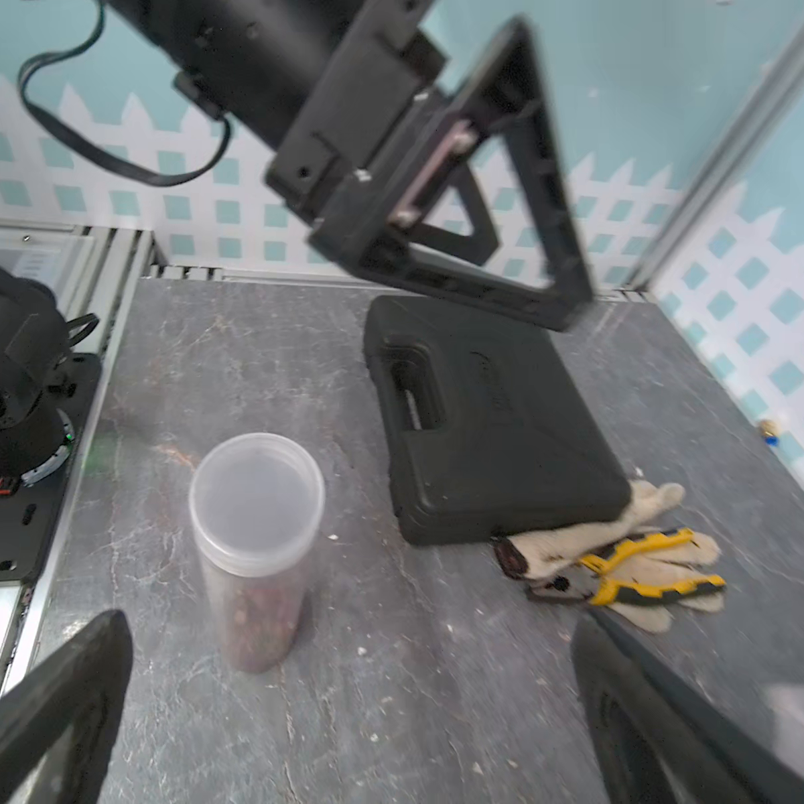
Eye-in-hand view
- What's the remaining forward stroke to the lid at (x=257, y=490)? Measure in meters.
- Something like 0.088 m.
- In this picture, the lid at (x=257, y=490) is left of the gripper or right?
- The lid at (x=257, y=490)? left.
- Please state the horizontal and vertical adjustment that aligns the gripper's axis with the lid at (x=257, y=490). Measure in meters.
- Move the gripper 0.041 m left and 0.031 m down.
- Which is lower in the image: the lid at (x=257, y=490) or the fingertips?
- The fingertips are lower in the image.
